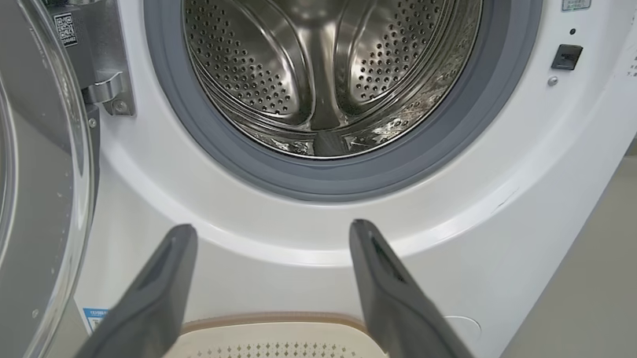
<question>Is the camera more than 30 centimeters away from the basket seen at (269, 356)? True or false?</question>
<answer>true</answer>
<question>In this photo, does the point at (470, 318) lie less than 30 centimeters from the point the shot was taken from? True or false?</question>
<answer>false</answer>
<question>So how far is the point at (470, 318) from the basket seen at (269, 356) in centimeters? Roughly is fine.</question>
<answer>That's roughly 26 centimeters.</answer>
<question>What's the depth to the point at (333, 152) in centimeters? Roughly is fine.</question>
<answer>Approximately 42 centimeters.</answer>
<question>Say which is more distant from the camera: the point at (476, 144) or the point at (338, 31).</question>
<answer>the point at (338, 31)</answer>
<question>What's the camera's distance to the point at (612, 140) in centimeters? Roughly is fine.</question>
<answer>Looks like 38 centimeters.</answer>
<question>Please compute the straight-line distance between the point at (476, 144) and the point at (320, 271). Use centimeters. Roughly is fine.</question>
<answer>~21 centimeters</answer>
